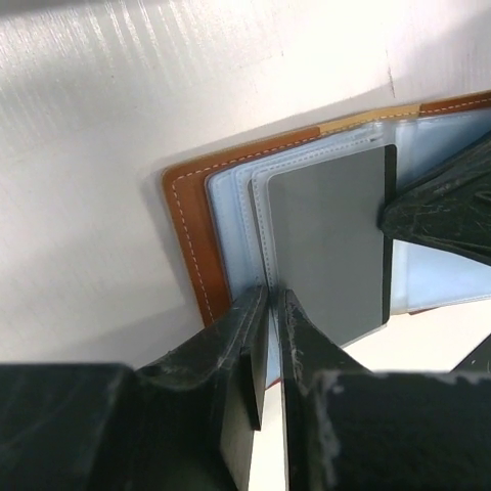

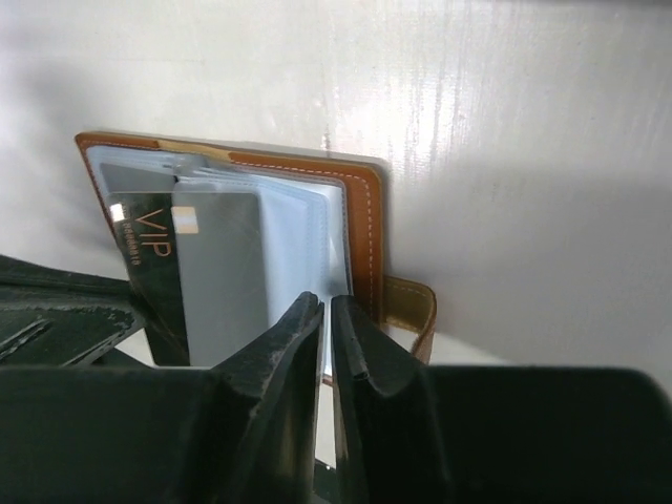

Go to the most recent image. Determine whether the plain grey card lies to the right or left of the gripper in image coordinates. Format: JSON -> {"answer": "left"}
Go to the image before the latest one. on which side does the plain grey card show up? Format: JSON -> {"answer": "right"}
